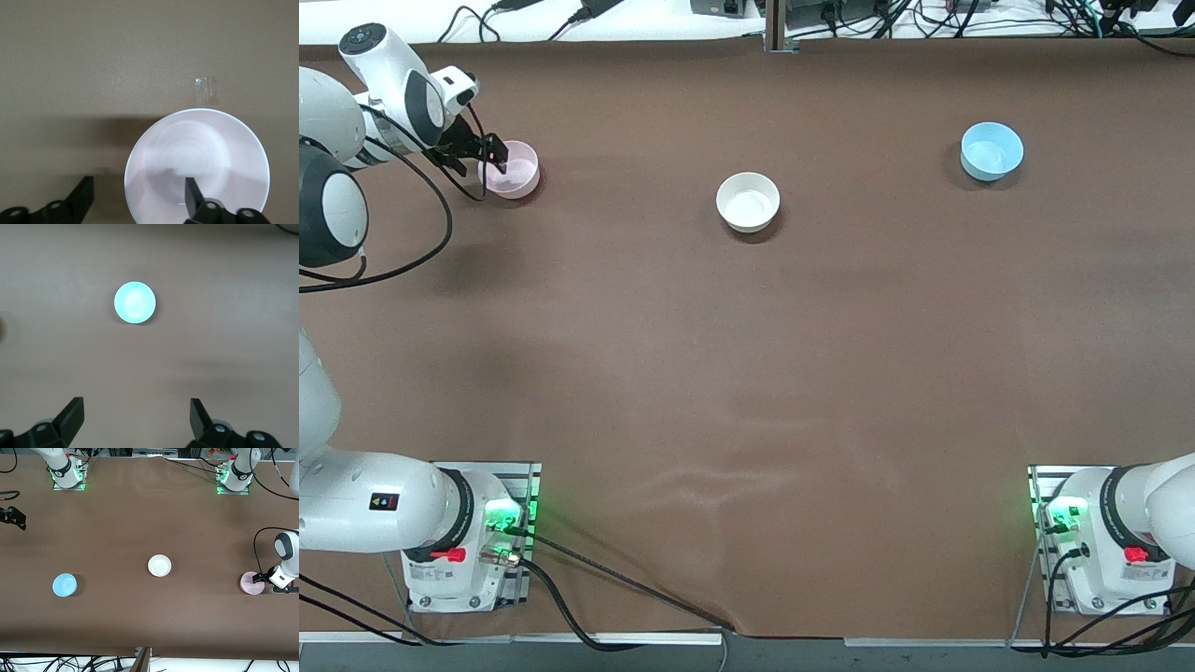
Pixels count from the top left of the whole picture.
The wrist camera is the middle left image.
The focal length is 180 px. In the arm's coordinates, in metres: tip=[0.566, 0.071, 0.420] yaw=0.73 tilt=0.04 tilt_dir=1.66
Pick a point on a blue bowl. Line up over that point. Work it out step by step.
Blue bowl: pixel (135, 302)
Spot straight below the gripper: (143, 343)
Offset right in the picture ≈ -0.022 m
Offset up in the picture ≈ 0.131 m
Picture right, in the arm's axes = (cos(yaw), sin(yaw)) = (cos(0.73), sin(0.73)) = (0.745, 0.667)
Picture up, in the arm's axes = (-sin(yaw), cos(yaw)) = (-0.667, 0.745)
Move = offset right * picture right + offset up * picture up = -0.022 * (0.745, 0.667) + 0.131 * (-0.667, 0.745) = (-0.104, 0.083) m
New position = tip + move = (0.566, 0.071) + (-0.104, 0.083) = (0.462, 0.154) m
Length of the move = sqrt((-0.104)^2 + 0.083^2) = 0.133 m
Lined up before moving (within 0.02 m)? 0.133 >= 0.02, so no
